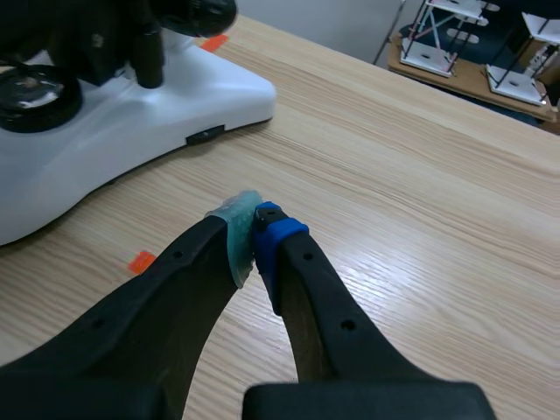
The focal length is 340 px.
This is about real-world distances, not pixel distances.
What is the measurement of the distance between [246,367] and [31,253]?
0.189 m

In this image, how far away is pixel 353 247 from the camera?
0.311 metres

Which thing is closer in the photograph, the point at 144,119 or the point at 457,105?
the point at 144,119

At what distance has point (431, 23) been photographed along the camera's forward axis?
37.53 inches

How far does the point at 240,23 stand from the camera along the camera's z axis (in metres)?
0.498

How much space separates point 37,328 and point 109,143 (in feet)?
0.470

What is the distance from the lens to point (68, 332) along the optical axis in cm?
6.3

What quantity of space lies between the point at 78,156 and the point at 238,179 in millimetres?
137

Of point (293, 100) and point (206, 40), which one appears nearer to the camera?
point (293, 100)

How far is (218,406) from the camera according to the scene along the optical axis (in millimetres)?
227

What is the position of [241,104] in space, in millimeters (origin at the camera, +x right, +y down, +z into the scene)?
(-44, -103, 340)

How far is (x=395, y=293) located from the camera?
292 millimetres

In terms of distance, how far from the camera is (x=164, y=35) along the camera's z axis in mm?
307

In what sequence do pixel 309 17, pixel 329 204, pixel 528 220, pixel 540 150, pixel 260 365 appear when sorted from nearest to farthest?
1. pixel 260 365
2. pixel 329 204
3. pixel 528 220
4. pixel 540 150
5. pixel 309 17

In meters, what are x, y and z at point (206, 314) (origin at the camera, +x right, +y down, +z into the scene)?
(-0.023, 0.031, 0.098)

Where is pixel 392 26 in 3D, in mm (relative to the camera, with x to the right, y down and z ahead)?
(340, -579, 1081)

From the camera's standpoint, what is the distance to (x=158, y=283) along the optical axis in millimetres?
78

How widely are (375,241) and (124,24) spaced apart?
274mm

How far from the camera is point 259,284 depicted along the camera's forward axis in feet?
0.911

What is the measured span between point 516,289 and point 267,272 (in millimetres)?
302

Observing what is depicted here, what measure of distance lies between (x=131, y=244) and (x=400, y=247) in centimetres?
23.7

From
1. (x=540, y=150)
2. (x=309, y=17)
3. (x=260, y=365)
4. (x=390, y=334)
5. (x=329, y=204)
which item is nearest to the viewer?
(x=260, y=365)

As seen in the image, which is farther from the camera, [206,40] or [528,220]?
[206,40]
